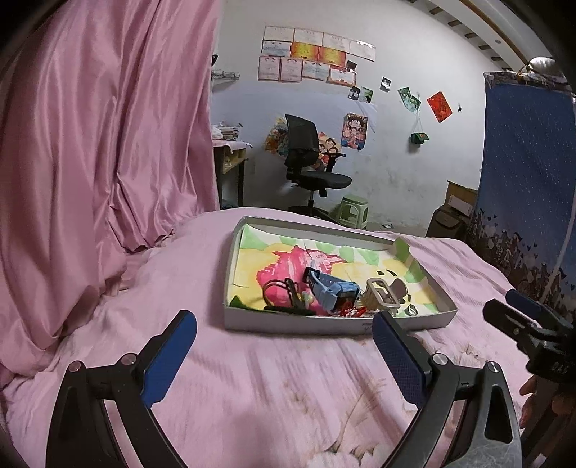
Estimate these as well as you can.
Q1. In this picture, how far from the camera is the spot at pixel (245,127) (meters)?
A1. 1.78 meters.

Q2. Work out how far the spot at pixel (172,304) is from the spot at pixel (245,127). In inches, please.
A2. 78 inches.

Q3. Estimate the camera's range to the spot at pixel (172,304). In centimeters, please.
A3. 23 centimeters.

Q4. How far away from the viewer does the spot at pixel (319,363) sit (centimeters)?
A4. 19 centimeters.

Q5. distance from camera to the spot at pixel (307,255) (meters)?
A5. 0.39 meters.

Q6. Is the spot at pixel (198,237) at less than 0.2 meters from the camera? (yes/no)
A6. No.

